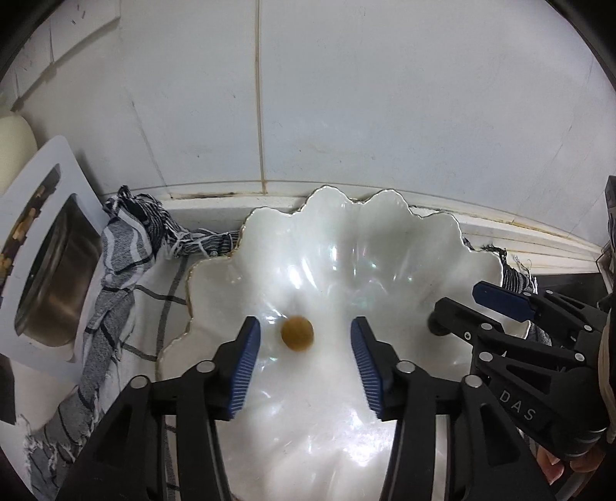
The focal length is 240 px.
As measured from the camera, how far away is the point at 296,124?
0.533ft

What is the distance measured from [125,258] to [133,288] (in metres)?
0.03

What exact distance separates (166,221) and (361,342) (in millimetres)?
209

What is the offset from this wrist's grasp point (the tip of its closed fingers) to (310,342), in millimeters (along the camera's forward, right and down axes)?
(46, 5, 27)

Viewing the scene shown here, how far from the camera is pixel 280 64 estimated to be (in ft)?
0.39

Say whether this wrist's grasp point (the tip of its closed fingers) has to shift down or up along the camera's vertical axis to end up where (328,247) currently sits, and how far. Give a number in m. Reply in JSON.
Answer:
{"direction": "up", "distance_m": 0.047}

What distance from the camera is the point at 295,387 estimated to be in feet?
0.54

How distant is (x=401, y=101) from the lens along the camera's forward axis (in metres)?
0.14

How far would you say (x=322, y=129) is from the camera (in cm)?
16.7

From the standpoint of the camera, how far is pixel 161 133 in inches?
6.07

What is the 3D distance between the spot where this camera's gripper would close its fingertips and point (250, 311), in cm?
5.7

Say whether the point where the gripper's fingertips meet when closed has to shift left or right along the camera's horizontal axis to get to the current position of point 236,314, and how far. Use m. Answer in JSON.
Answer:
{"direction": "left", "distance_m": 0.048}

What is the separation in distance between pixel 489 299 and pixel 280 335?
0.17 m

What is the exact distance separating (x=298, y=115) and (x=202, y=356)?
183 millimetres

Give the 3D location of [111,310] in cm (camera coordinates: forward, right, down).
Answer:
(16.4, -18.2, 4.5)

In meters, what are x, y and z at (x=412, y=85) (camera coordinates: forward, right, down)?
(0.126, 0.080, -0.131)

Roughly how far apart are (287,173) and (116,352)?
0.758 ft

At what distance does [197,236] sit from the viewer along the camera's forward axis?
21.4 centimetres

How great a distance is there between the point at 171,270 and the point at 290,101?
0.19 metres

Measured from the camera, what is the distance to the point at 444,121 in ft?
0.49

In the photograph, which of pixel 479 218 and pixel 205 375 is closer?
pixel 205 375

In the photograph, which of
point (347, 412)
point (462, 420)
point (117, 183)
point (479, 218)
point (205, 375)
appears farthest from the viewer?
point (479, 218)

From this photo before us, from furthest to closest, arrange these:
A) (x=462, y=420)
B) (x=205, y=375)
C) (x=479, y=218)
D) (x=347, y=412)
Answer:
(x=479, y=218)
(x=347, y=412)
(x=205, y=375)
(x=462, y=420)

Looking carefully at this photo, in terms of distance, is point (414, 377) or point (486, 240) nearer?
point (414, 377)

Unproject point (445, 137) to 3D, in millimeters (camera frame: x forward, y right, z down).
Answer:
(160, 124, -110)

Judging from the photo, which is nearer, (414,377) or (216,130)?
(414,377)

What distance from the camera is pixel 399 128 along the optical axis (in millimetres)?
161
